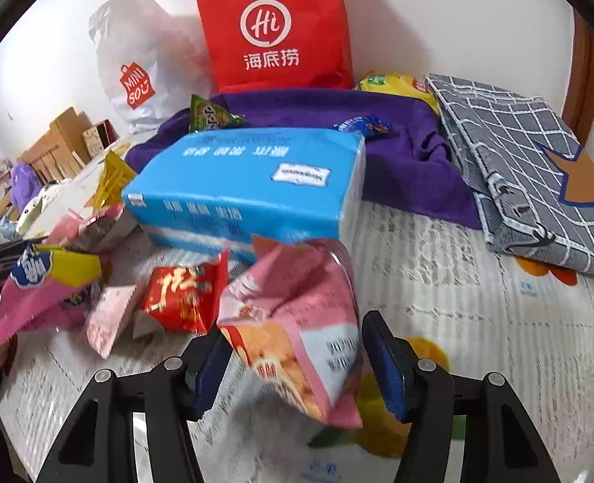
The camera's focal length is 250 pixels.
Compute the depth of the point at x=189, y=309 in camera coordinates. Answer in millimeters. approximately 119 mm
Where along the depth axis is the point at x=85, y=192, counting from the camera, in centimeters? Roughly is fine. approximately 29 cm
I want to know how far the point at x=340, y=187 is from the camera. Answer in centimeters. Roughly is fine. approximately 11 cm
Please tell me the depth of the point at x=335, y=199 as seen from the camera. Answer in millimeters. approximately 109 mm
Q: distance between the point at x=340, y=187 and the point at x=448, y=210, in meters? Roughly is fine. approximately 0.11 m
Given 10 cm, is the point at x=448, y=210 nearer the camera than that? no
